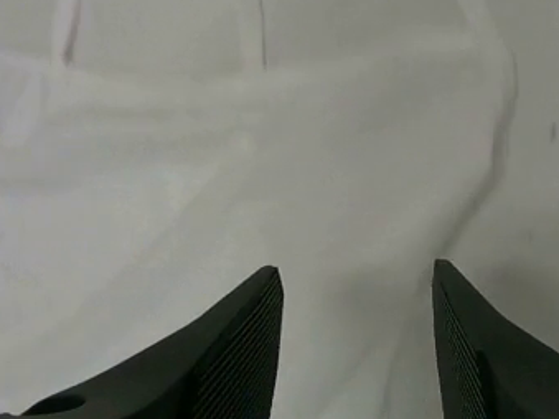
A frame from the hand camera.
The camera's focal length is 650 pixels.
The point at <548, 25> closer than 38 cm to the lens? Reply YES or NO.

YES.

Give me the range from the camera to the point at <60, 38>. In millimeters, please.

297 mm.

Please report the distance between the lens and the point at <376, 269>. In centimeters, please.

20.3 cm.

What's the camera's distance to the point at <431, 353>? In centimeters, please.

19.3 cm.

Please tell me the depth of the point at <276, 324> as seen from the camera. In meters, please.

0.141 m.

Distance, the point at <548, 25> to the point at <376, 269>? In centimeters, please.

8.9 cm.

